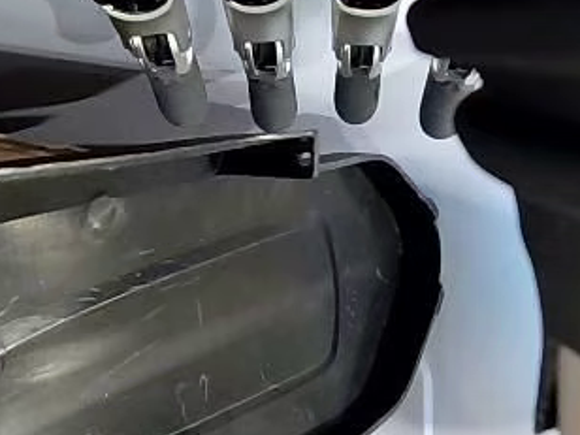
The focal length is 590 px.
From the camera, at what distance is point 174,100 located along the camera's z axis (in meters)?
0.166

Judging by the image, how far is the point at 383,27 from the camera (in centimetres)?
15.5

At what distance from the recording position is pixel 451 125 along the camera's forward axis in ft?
0.586

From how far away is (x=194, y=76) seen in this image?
0.167m

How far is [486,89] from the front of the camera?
0.217 ft

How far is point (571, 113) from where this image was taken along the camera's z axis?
57 mm

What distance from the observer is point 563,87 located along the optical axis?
56 millimetres

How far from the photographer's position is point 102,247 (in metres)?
0.181

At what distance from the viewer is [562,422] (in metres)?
0.076
